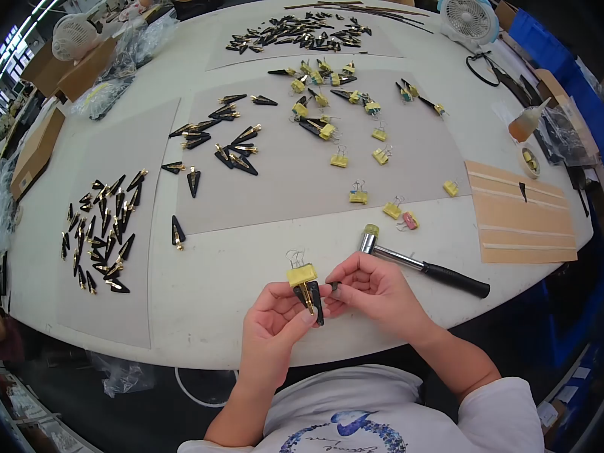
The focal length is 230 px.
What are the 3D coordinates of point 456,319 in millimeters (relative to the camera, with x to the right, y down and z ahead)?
(240, 143, 280)

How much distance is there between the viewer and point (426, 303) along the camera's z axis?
295 millimetres

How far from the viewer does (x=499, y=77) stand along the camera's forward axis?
0.474 m

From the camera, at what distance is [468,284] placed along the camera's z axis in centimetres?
28.7

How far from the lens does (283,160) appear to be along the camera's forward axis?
1.231 ft

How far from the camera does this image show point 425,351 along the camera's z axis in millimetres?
234

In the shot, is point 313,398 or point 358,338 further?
point 313,398

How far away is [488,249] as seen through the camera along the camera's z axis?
1.017 ft

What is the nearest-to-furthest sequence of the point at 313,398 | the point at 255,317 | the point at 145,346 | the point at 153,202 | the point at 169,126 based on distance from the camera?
the point at 255,317
the point at 145,346
the point at 313,398
the point at 153,202
the point at 169,126

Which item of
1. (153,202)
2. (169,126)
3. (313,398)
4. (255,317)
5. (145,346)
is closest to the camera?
(255,317)

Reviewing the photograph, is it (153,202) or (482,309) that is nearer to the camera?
(482,309)

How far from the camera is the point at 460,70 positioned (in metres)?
0.478

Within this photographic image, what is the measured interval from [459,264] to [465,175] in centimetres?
18.0

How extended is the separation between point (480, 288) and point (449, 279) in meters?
0.070

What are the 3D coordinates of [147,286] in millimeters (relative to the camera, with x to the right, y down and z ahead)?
(-254, 98, 311)

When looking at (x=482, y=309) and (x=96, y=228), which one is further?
(x=96, y=228)

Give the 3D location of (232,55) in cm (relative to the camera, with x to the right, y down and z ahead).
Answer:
(-19.0, -47.2, 49.4)

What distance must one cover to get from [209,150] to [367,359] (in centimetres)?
49.6

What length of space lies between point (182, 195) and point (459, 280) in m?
0.472

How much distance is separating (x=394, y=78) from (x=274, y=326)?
0.572 meters

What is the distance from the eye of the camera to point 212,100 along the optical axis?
43.5 cm

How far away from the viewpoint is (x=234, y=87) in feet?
1.463

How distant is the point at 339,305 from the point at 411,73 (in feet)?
1.899
